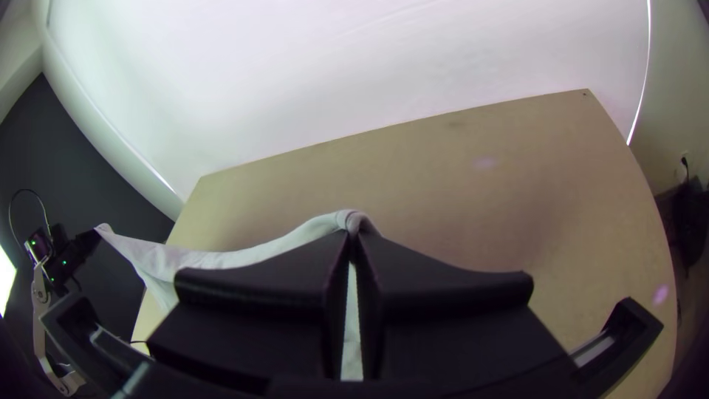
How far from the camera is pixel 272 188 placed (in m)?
0.570

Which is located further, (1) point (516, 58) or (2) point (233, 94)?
(2) point (233, 94)

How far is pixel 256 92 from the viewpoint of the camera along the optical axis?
0.550 metres

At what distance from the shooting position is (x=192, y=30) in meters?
0.436

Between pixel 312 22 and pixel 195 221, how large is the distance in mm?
648

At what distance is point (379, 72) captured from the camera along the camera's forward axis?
0.465 m

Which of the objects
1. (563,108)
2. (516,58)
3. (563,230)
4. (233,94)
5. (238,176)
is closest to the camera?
(563,230)

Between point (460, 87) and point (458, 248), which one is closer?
point (458, 248)

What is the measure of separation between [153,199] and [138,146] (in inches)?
23.97

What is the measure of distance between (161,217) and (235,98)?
1433mm

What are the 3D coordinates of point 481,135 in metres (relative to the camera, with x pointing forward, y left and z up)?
(0.392, -0.218, 0.056)

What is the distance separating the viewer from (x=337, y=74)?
487 millimetres

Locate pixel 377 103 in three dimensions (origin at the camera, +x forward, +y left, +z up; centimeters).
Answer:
(51.6, -5.0, 13.7)

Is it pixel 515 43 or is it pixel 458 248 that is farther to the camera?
pixel 515 43

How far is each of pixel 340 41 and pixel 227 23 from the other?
9.83 inches

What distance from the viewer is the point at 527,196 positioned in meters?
0.285

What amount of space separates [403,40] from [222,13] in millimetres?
374

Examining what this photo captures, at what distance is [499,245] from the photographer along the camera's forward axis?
266 millimetres

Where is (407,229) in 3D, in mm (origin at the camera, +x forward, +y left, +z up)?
(348, -77, -86)

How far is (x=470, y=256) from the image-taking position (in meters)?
0.277

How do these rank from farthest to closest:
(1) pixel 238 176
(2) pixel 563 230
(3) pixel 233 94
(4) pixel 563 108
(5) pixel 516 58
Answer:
(1) pixel 238 176 → (3) pixel 233 94 → (5) pixel 516 58 → (4) pixel 563 108 → (2) pixel 563 230

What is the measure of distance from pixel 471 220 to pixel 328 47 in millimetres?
389

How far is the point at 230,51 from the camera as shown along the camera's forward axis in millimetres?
473
